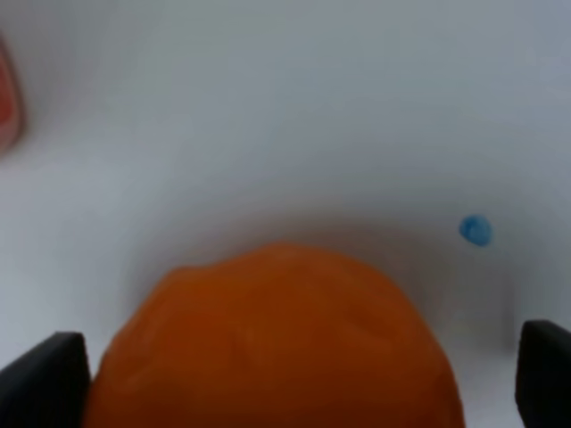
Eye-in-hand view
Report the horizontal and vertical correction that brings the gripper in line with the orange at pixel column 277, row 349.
left by 6 mm, then up by 16 mm
